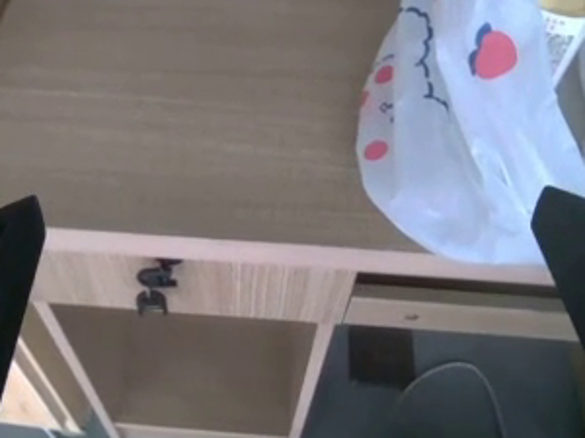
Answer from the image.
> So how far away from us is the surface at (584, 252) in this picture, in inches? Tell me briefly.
The camera sees the surface at (584, 252) at a depth of 4.7 inches.
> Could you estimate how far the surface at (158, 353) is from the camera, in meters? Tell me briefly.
The distance from the camera to the surface at (158, 353) is 0.975 meters.
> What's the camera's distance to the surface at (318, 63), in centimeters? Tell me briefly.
Along the camera's viewing axis, the surface at (318, 63) is 54.0 centimeters out.
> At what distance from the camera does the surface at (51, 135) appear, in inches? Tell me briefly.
Looking through the camera, the surface at (51, 135) is about 18.5 inches away.
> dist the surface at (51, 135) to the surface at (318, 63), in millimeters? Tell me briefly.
The distance separating the surface at (51, 135) and the surface at (318, 63) is roughly 219 millimeters.
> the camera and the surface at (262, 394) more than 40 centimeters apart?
yes
